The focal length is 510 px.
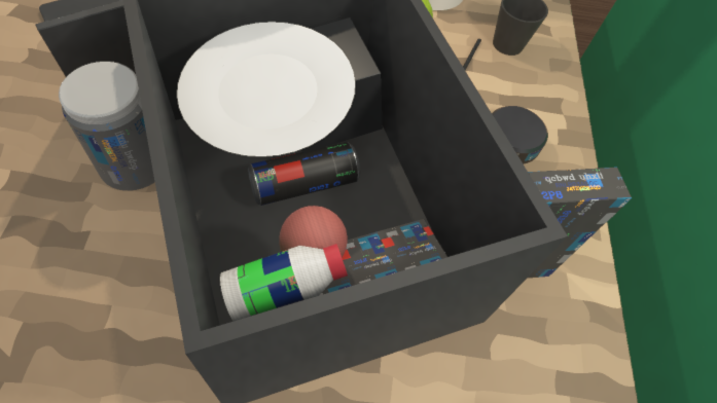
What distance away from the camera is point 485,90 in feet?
2.604

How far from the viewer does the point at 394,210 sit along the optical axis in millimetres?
665

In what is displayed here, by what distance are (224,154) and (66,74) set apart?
216 millimetres

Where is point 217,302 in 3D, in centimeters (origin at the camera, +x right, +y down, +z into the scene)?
(-15.9, 11.4, 58.1)

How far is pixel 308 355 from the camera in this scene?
45.4 centimetres

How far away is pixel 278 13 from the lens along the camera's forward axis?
2.011ft

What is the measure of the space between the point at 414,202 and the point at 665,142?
62.2cm

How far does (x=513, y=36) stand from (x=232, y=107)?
19.04 inches

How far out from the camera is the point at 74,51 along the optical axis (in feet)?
1.954

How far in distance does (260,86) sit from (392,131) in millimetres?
214

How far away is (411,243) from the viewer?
56.1 cm

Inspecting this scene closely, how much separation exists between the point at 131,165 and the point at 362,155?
29.3cm

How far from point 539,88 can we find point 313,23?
1.252ft

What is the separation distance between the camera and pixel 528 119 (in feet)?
2.376

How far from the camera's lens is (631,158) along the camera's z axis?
1111 mm

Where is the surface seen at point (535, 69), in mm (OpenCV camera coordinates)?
(286, -214, 829)

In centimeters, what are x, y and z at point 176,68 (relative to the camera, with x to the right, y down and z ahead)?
(-22.6, -16.5, 63.0)

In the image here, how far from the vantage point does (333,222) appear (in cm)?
48.9
